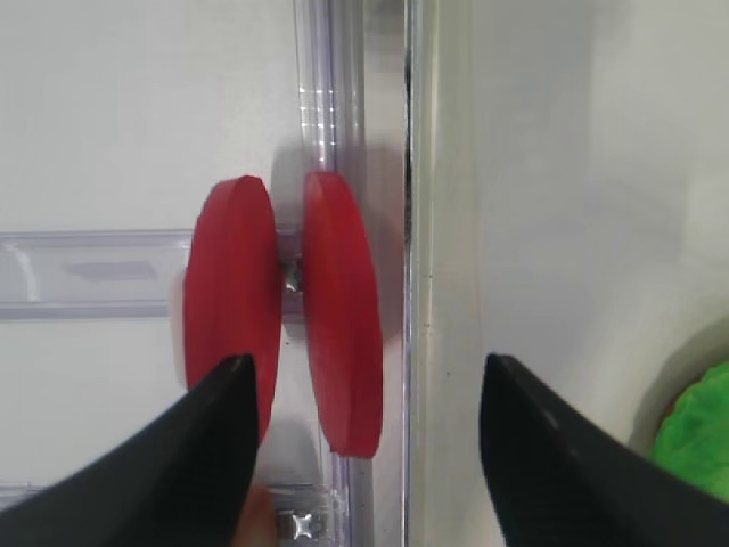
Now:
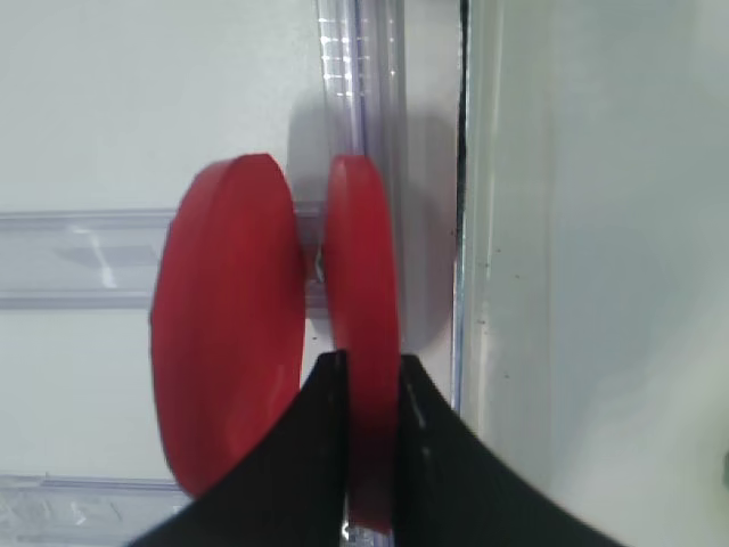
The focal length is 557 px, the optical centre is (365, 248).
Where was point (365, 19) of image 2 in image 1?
[335, 81]
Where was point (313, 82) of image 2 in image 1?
[293, 129]
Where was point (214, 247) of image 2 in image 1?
[227, 234]
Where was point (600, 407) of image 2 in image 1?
hidden
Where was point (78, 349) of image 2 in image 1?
[73, 357]
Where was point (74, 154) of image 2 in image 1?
[89, 182]
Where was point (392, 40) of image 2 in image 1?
[355, 95]
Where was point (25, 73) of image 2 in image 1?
[54, 115]
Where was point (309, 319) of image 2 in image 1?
[284, 325]
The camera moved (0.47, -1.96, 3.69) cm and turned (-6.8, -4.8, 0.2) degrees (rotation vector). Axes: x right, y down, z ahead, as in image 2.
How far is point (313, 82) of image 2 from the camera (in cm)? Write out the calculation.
Match in image 1: (293, 129)
Lens distortion: small
With the camera's turn undone = (293, 129) rotated by (6.8, 4.8, -0.2) degrees = (338, 59)
Shift in x = 338 - 313 = 25 px
Pixels from centre = 338 - 365 = -27 px
Depth = (focal length · move right - pixels from centre · move ahead) / shift = (557 · 0.47 - (-27) · 3.69) / 25 = (261.79 - (-99.63)) / 25 = 361.42 / 25 = 14.5 cm
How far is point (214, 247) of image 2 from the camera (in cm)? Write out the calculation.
Match in image 1: (227, 234)
Lens distortion: small
With the camera's turn undone = (227, 234) rotated by (6.8, 4.8, -0.2) degrees = (274, 169)
Shift in y = 169 - 247 = -78 px
Pixels from centre = 169 - 248 = -79 px
Depth = (focal length · move down - pixels from centre · move ahead) / shift = (557 · (-1.96) - (-79) · 3.69) / (-78) = (-1091.72 - (-291.51)) / (-78) = -800.21 / (-78) = 10.3 cm
